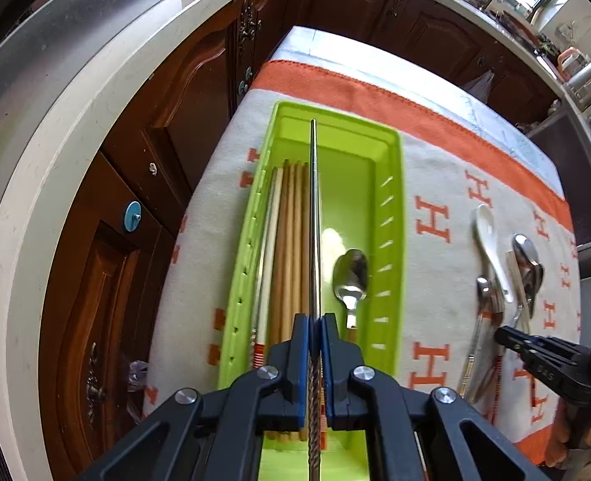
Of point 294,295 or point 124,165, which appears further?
point 124,165

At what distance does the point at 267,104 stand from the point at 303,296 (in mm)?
205

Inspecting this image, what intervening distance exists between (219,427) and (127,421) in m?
0.401

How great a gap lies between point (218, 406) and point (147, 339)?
0.381 metres

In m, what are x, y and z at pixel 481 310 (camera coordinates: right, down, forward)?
(0.205, 0.075, 0.228)

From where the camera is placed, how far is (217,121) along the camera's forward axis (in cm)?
49.2

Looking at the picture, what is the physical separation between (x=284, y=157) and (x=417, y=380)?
24.3cm

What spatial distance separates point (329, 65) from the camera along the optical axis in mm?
307

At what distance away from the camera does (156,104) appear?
24.9 centimetres

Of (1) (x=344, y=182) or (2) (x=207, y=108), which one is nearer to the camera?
(1) (x=344, y=182)

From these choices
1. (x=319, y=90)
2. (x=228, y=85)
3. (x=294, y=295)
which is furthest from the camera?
(x=228, y=85)

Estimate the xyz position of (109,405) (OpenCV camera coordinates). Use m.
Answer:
(-0.253, 0.212, 0.230)

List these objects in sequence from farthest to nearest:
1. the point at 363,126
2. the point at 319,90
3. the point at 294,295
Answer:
the point at 319,90
the point at 363,126
the point at 294,295

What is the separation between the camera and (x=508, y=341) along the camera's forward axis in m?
0.201

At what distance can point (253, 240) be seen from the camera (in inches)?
7.87

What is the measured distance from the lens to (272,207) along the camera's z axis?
219 millimetres

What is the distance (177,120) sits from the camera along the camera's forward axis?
323 mm

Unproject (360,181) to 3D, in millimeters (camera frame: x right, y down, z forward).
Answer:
(63, -58, 246)

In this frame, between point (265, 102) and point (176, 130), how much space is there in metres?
0.157

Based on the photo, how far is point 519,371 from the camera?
213 mm

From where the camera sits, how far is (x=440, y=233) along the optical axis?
0.811 ft

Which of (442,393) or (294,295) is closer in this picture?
(442,393)

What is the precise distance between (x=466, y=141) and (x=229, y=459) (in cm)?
42.4
